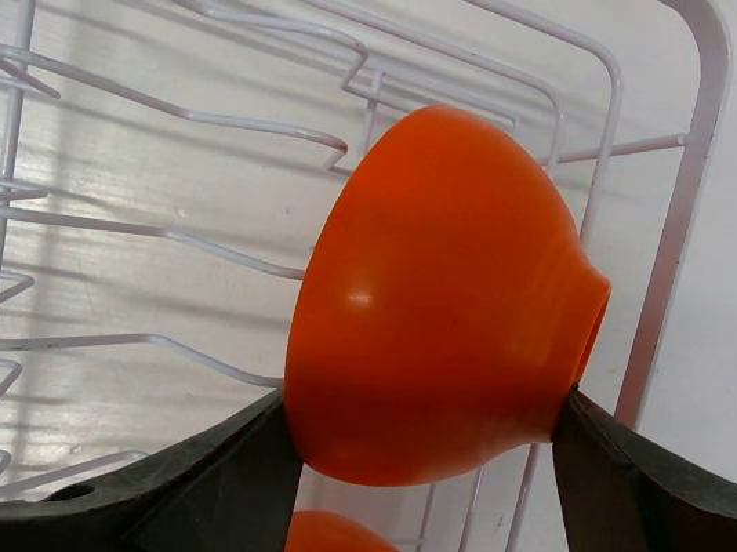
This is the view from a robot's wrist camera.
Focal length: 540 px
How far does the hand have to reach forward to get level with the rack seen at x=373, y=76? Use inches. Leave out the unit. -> 5.6
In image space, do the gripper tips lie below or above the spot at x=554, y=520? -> above
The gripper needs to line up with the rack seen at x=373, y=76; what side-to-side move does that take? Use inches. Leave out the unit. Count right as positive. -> -1.1
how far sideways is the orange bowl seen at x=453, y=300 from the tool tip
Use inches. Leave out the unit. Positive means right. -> 0.3
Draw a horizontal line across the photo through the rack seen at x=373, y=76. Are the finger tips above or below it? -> below
